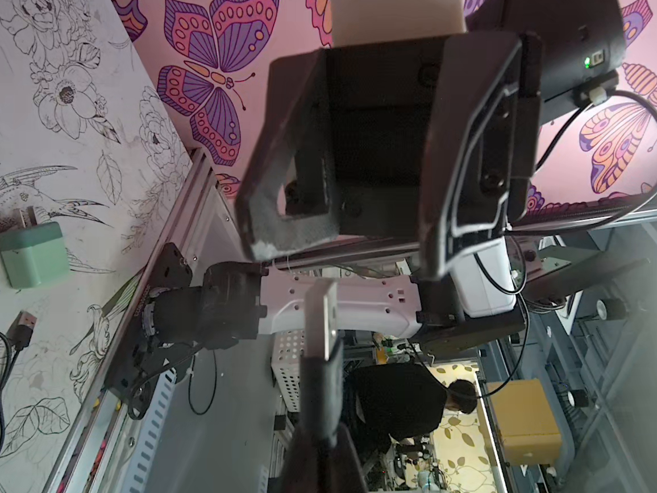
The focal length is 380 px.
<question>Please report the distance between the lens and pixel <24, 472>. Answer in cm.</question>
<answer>30.7 centimeters</answer>
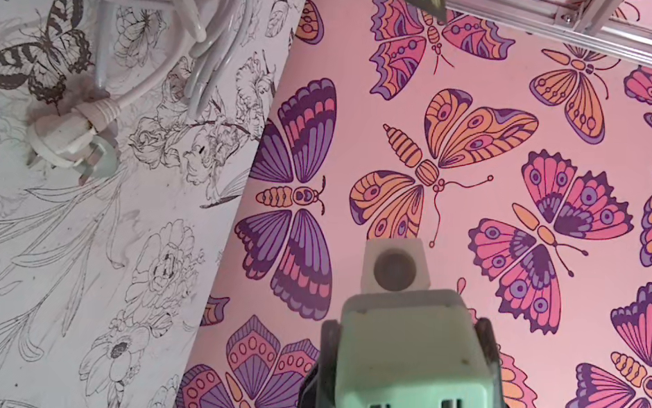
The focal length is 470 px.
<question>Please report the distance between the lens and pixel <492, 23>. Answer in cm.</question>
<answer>66.0 centimeters</answer>
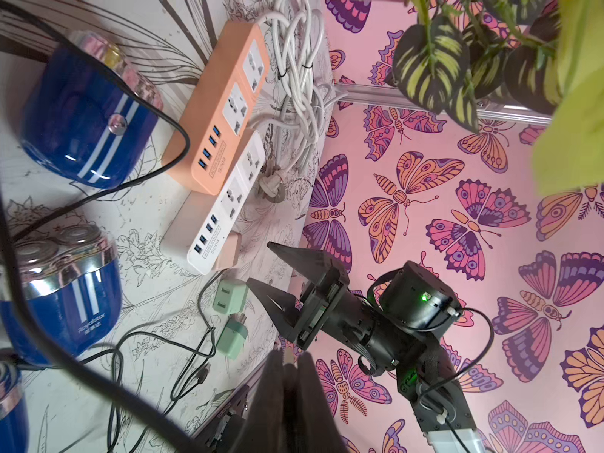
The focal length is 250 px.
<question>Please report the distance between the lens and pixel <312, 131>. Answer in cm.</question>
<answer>42.8 centimeters</answer>
